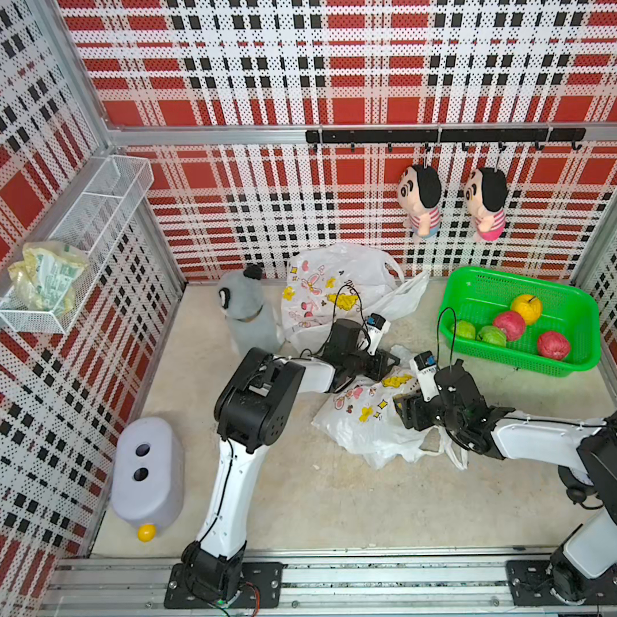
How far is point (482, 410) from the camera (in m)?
0.73
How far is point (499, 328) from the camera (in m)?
1.05
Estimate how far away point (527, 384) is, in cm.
103.1
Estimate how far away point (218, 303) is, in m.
0.94
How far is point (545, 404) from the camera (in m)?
0.98
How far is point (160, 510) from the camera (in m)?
0.74
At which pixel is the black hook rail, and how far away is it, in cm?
(537, 138), 89.5 cm
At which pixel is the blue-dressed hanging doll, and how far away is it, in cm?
(420, 188), 92.5 cm
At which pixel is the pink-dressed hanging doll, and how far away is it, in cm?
(486, 192), 94.0 cm
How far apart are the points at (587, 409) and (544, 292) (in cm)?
31.4
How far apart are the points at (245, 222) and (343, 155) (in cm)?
32.8
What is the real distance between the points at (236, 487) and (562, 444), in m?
0.46
